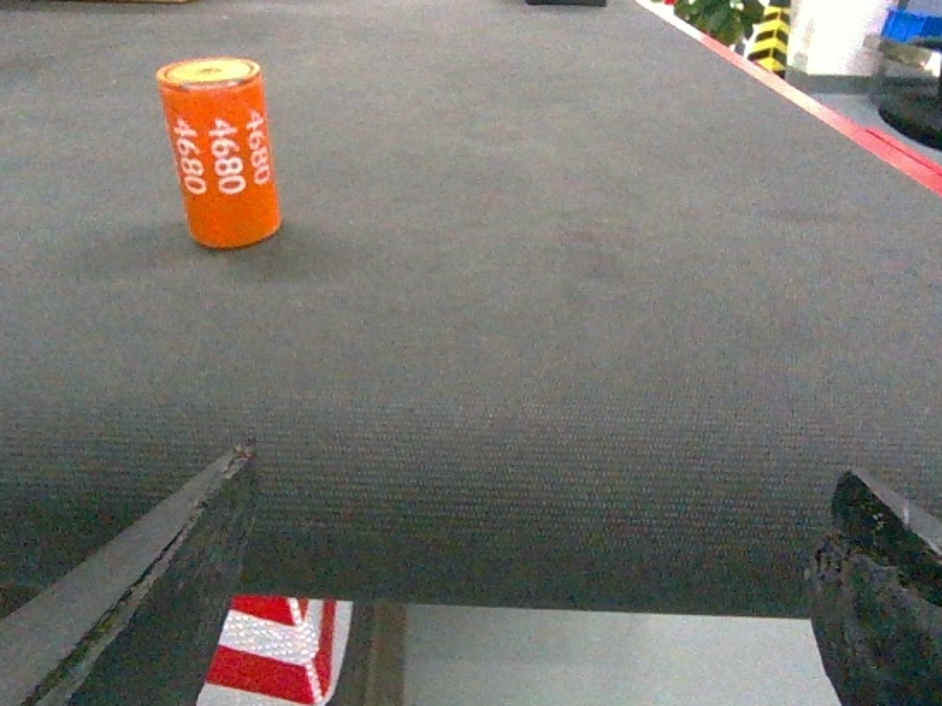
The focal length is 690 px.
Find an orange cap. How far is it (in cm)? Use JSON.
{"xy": [219, 152], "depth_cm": 31.6}
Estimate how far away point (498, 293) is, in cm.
31.4
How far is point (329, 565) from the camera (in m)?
0.240
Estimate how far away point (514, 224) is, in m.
0.380
